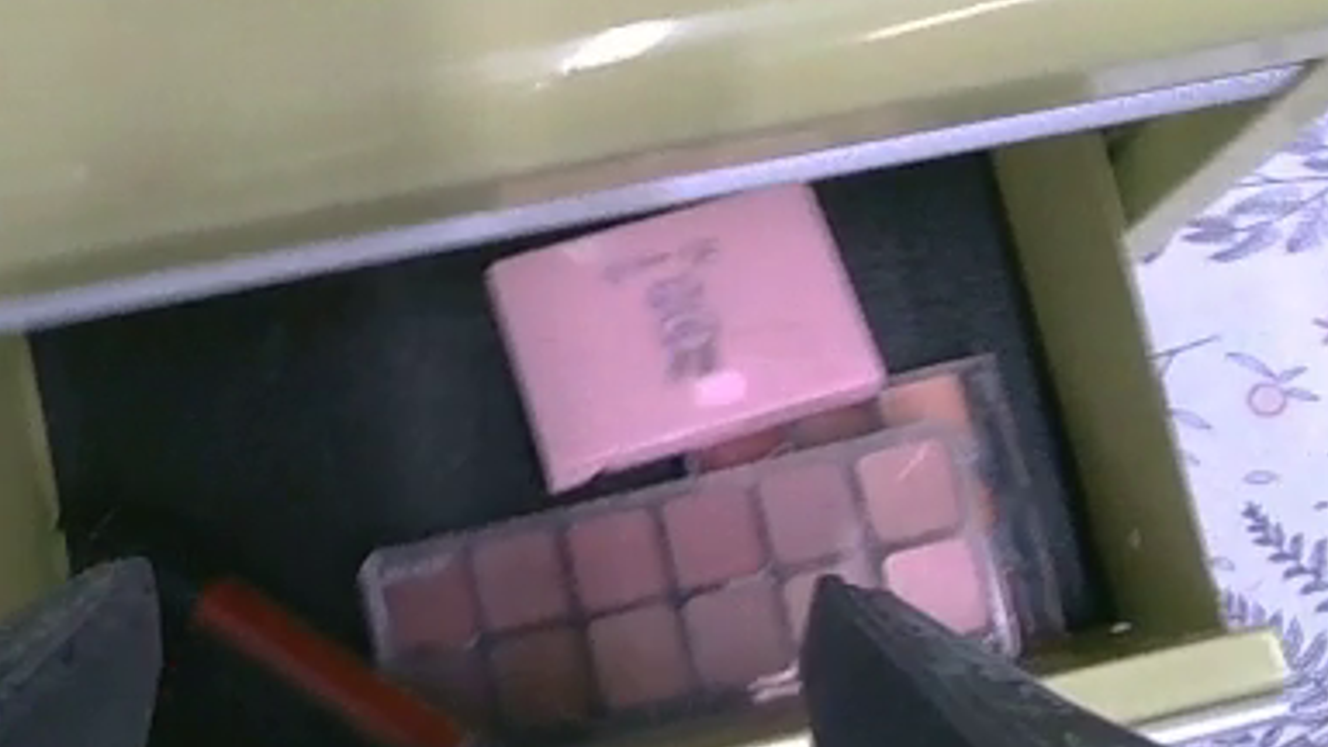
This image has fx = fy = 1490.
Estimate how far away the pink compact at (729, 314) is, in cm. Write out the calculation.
Physical span ~ 7.3 cm
Edges: (520, 379), (844, 280)
Apparent span = sqrt((844 - 520)**2 + (379 - 280)**2) = 339 px
Distance from the camera = focal length * physical span / apparent span = 1490 * 7.3 / 339 = 32.1 cm
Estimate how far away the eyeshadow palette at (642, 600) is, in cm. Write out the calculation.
Physical span ~ 12.8 cm
Edges: (379, 654), (979, 532)
Apparent span = sqrt((979 - 379)**2 + (654 - 532)**2) = 612 px
Distance from the camera = focal length * physical span / apparent span = 1490 * 12.8 / 612 = 31.2 cm
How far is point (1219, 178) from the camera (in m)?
0.273
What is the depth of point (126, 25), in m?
0.182
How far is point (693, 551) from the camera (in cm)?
31.5
